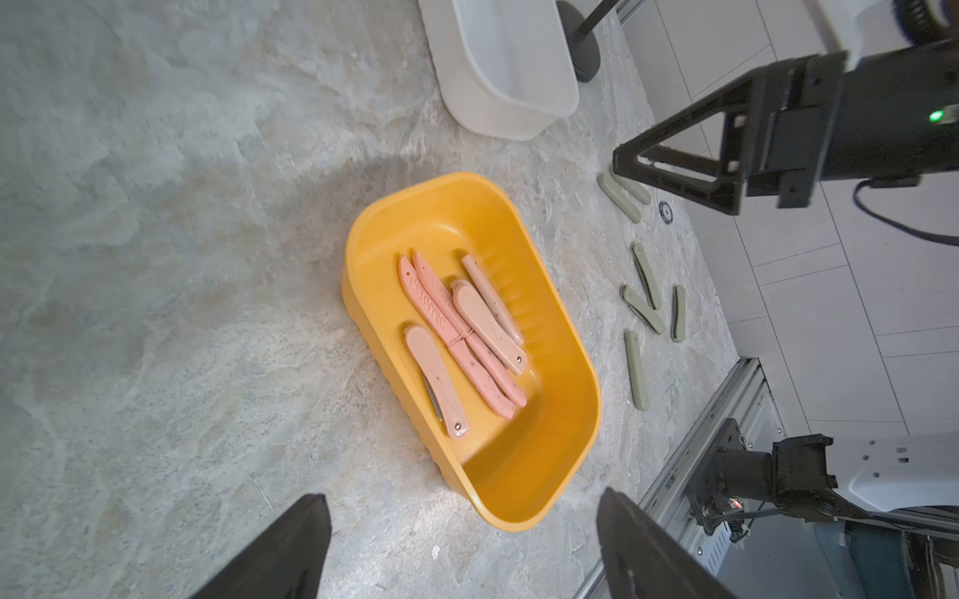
Horizontally speaking, is the yellow storage tub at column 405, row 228 right of the tool tip? Yes or no?

no

Horizontally speaking, is the grey-green fruit knives at column 637, row 370 right of the tool tip? Yes or no?

yes

Horizontally speaking, is the salmon-pink fruit knives at column 452, row 335 right of the tool tip? Yes or no?

no

